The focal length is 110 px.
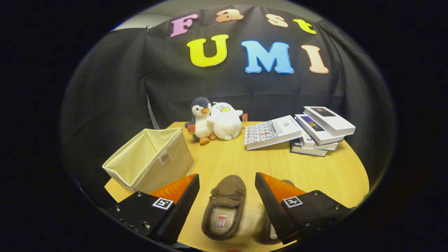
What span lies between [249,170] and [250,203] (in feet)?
0.436

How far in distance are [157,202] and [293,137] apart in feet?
1.510

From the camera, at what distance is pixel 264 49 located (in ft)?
1.842

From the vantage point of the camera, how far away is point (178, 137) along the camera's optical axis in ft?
1.049

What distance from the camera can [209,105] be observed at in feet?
1.709

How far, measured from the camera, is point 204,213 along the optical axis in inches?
8.75

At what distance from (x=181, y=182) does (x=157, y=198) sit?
0.047 meters

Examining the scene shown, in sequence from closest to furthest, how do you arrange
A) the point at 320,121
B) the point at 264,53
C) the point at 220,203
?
the point at 220,203 → the point at 320,121 → the point at 264,53

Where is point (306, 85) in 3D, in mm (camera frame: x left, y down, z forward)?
(-572, -371, 619)

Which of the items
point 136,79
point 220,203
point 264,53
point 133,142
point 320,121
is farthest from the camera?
point 136,79

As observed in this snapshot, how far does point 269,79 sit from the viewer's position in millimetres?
670

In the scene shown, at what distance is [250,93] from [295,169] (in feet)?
2.032

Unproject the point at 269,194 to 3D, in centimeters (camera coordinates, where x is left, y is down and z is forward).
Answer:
(-4.2, 7.3, 9.2)

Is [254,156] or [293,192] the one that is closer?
[293,192]

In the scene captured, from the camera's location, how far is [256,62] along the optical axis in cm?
62.7

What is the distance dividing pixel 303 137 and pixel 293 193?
1.237 feet

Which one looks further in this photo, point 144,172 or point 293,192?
point 144,172

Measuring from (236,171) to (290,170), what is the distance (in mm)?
186

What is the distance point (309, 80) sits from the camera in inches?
23.24

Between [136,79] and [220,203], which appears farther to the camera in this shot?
[136,79]

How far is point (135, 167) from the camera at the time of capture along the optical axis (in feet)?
0.991

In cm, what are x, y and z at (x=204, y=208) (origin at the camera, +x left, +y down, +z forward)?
(6.1, 24.9, 24.1)

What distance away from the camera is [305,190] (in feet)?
0.765
